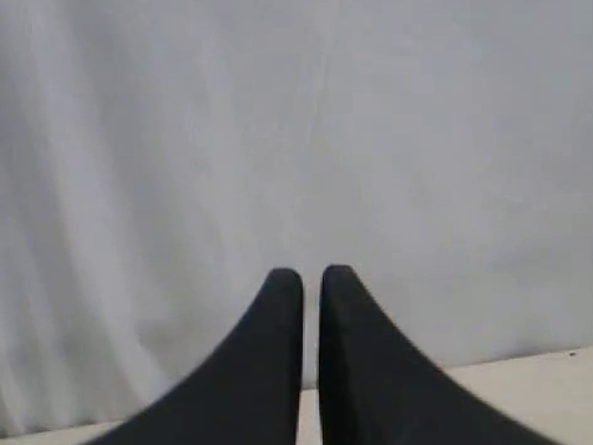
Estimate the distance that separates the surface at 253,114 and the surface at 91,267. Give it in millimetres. ~282 millimetres.
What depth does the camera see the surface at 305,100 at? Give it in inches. ~26.6 inches.
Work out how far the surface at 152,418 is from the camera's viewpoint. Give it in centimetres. ~6.8 centimetres.
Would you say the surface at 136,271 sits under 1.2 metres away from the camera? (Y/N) Y.
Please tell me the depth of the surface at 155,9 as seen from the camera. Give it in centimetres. ~66.5 centimetres.
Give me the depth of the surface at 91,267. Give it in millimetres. ~768 millimetres.
